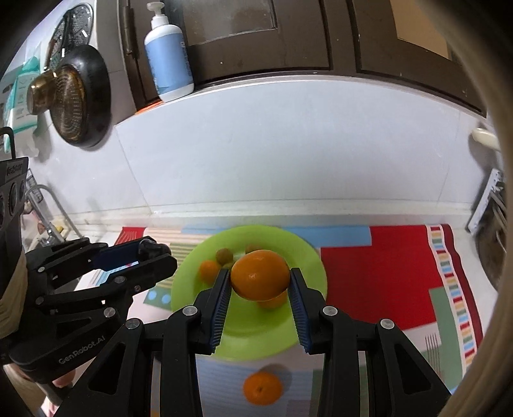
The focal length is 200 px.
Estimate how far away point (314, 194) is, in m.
0.302
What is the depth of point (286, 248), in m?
0.296
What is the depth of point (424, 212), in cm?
26.8
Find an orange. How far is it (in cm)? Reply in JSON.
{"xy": [260, 275], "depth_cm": 10.4}
